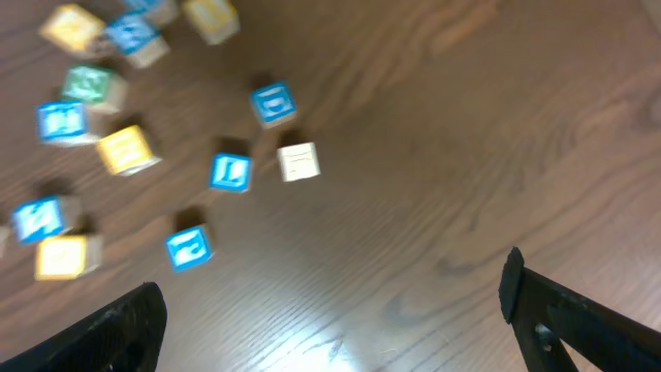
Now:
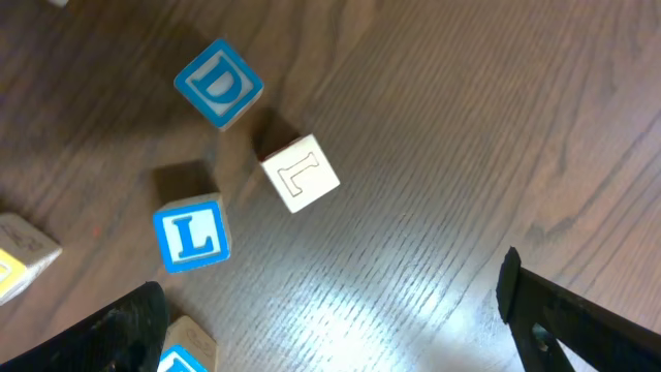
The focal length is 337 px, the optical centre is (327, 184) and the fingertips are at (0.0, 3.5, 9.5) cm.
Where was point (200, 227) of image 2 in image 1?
[237, 169]
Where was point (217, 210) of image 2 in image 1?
[249, 163]
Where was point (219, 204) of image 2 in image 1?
[251, 162]
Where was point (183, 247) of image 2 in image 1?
[225, 175]
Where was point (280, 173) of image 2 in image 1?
[286, 157]
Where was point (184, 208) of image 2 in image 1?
[233, 155]
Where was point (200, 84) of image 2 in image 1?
[264, 98]
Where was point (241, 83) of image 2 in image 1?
[286, 104]
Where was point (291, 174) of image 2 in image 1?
[292, 159]
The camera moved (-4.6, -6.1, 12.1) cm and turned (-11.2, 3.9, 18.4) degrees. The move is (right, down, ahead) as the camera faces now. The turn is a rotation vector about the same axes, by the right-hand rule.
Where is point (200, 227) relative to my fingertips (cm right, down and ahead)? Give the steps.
Match in image 1: (237, 169)
Lens distortion: small
With the camera's turn undone = (237, 169) rotated by (11.2, -3.9, -18.4) degrees = (199, 136)
Parallax in y = 136 − 227 = -91 px
Pixels from centre = 136 − 184 = -48 px
Depth = (focal length × move down − pixels from centre × move ahead) ÷ parallax = (337 × (-6.1) − (-48) × 12.1) ÷ (-91) = (-2055.7 − (-580.8)) ÷ (-91) = -1474.9 ÷ (-91) = 16.2 cm
Right of the camera = (x − centre x) × depth ÷ focal length = (200 − 327) × 16.2 ÷ 337 = -6.1 cm
Down from the camera = (y − centre y) × depth ÷ focal length = (227 − 184) × 16.2 ÷ 337 = 2.1 cm
Offset = (right, down, depth) − fingertips = (-6.1, 2.1, 16.2) − (0.0, 3.5, 9.5) = (-6.1, -1.4, 6.7) cm
Between the fingers? no
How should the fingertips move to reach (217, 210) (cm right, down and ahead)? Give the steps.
Match in image 1: (249, 163)
Lens distortion: small
With the camera's turn undone = (249, 163) rotated by (11.2, -3.9, -18.4) degrees = (209, 126)
Parallax in y = 126 − 210 = -84 px
Pixels from centre = 126 − 184 = -58 px
Depth = (focal length × move down − pixels from centre × move ahead) ÷ parallax = (337 × (-6.1) − (-58) × 12.1) ÷ (-84) = (-2055.7 − (-701.8)) ÷ (-84) = -1353.9 ÷ (-84) = 16.1 cm
Right of the camera = (x − centre x) × depth ÷ focal length = (217 − 327) × 16.1 ÷ 337 = -5.3 cm
Down from the camera = (y − centre y) × depth ÷ focal length = (210 − 184) × 16.1 ÷ 337 = 1.2 cm
Offset = (right, down, depth) − fingertips = (-5.3, 1.2, 16.1) − (0.0, 3.5, 9.5) = (-5.3, -2.3, 6.6) cm
Between the fingers? no
